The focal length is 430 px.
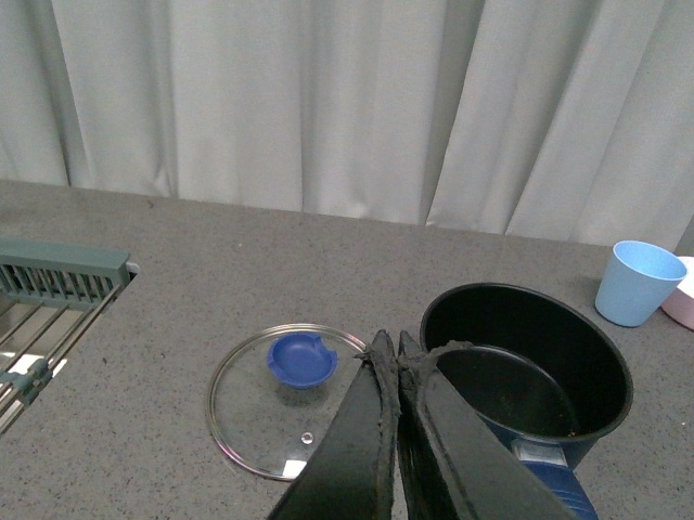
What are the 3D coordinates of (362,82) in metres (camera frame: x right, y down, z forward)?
(0.022, -0.244, 0.572)

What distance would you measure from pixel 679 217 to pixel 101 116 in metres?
0.869

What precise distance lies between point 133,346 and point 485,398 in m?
0.356

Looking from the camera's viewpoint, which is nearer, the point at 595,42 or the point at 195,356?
the point at 195,356

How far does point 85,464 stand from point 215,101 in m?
0.473

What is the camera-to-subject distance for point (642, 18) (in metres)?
0.486

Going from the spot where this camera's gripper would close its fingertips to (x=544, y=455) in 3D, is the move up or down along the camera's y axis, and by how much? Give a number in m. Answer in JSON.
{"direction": "down", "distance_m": 0.108}

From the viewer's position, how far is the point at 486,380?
1.405 feet

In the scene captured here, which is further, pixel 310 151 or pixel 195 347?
pixel 310 151

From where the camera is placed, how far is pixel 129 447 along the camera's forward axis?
1.154 ft

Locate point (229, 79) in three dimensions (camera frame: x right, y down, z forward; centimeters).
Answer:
(-15.9, -25.4, 58.4)

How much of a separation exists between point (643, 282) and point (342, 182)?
412mm

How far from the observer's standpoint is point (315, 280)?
1.814 feet

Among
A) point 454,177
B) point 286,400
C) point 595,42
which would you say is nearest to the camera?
point 286,400

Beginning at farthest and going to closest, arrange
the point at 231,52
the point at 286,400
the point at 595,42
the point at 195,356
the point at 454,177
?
the point at 454,177, the point at 231,52, the point at 595,42, the point at 195,356, the point at 286,400

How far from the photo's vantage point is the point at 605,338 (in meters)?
0.370

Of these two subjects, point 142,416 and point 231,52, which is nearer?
point 142,416

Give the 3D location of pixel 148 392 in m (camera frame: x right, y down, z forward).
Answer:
(-0.183, 0.116, 0.397)

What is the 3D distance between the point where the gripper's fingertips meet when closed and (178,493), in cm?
30.4

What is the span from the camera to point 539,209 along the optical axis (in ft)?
2.111

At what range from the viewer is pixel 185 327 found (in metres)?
0.470

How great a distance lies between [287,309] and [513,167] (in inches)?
15.16

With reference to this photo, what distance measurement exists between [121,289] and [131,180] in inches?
8.68

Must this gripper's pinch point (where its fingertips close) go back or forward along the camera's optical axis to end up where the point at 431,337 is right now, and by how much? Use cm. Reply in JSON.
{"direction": "forward", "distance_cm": 29.6}

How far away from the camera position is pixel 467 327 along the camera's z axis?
1.460ft

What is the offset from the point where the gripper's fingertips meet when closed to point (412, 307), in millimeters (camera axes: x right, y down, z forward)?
(69, 30, 420)

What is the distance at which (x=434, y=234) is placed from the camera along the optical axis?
26.12 inches
